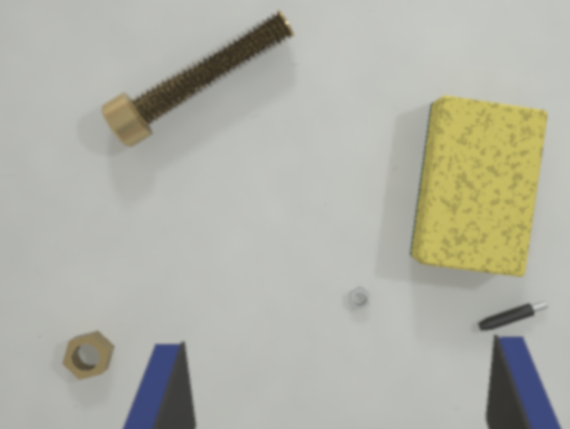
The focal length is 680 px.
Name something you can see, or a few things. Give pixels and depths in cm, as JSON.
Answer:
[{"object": "sponge", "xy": [477, 186], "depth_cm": 40.4}, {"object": "bolt", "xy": [181, 89], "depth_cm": 42.2}, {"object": "plug", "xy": [511, 316], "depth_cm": 43.6}, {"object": "nut", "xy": [360, 305], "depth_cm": 44.1}]

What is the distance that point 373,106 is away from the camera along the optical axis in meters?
0.441

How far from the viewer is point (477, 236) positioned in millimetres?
406

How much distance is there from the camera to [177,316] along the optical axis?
452 mm

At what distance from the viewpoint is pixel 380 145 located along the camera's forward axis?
1.449 feet

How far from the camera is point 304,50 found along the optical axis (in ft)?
1.444

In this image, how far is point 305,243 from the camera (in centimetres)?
44.7
